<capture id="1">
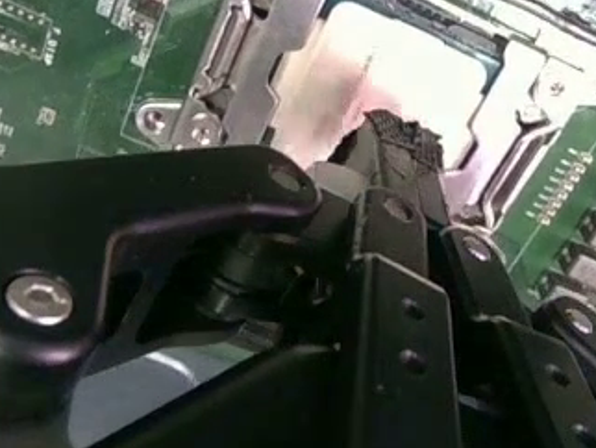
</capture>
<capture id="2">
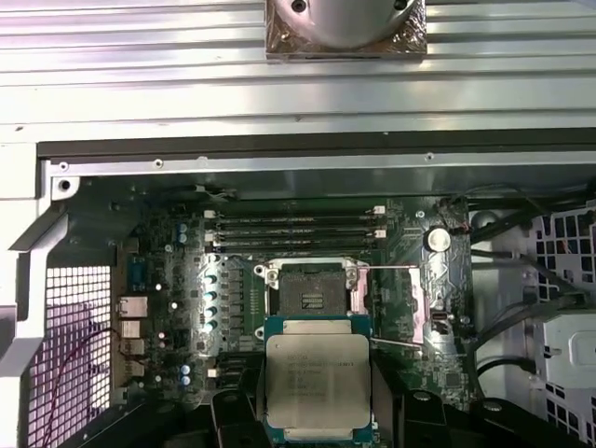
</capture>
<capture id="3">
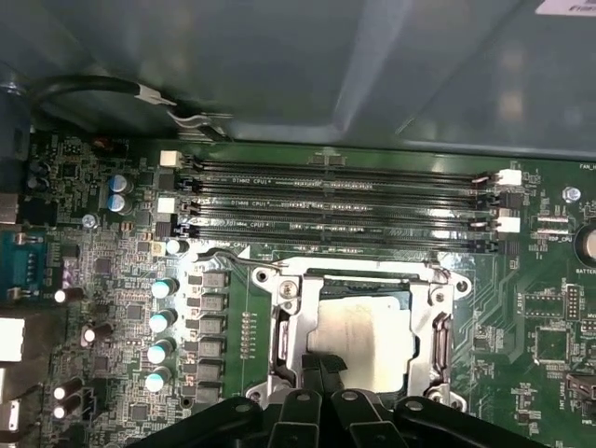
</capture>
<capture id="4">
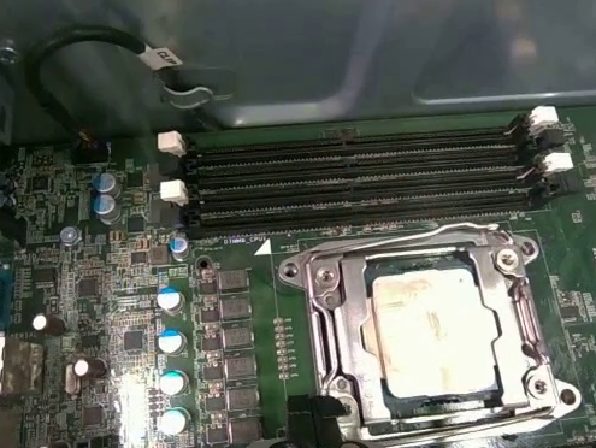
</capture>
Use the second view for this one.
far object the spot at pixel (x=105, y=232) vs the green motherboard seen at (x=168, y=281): green motherboard seen at (x=168, y=281)
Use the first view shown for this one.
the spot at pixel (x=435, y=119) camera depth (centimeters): 16.9
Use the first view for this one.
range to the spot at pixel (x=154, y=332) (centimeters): 10.3
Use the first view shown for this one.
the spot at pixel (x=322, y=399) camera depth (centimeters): 8.1
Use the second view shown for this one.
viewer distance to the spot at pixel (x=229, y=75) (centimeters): 37.2
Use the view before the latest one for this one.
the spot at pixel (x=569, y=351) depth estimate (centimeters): 17.4
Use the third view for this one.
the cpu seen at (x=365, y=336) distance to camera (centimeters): 16.5
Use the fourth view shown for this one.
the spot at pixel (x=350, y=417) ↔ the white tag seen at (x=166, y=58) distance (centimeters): 13.5
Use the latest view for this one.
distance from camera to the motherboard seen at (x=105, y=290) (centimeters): 17.3
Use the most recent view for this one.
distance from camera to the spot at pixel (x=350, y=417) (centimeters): 15.9
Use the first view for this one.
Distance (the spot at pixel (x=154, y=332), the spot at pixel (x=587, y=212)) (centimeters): 12.6
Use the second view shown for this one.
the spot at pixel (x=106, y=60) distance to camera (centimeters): 37.2
